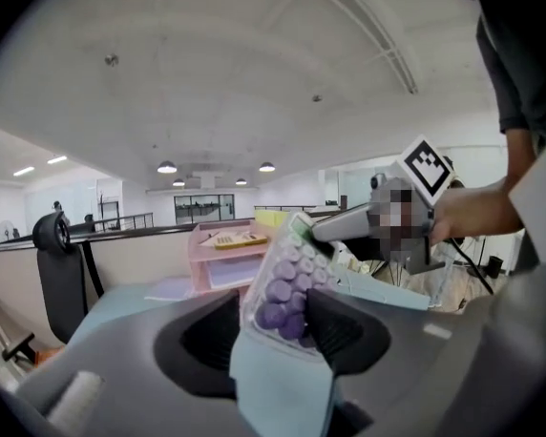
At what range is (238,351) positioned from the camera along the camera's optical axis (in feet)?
0.921

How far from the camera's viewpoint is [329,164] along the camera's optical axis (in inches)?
153.44

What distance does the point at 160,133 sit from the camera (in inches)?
125.84

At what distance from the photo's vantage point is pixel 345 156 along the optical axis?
345.0 cm

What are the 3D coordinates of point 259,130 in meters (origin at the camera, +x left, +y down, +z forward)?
(0.430, -2.844, 4.188)

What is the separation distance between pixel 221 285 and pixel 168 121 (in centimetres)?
457.5

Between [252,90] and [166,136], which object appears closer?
[252,90]

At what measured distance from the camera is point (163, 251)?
1.943 ft

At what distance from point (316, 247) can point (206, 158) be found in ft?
21.912

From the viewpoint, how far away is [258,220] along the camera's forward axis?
1.849ft

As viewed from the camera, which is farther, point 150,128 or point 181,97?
point 150,128

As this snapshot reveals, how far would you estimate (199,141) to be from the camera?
428.6 cm

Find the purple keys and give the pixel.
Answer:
(285, 287)

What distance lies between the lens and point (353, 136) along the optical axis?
3102mm

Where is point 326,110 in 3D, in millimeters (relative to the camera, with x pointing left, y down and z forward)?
(-1473, -2937, 3241)

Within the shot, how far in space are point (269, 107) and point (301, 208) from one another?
3.643m

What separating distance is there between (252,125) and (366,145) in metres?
3.195

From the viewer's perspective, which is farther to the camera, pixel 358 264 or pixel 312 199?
pixel 312 199
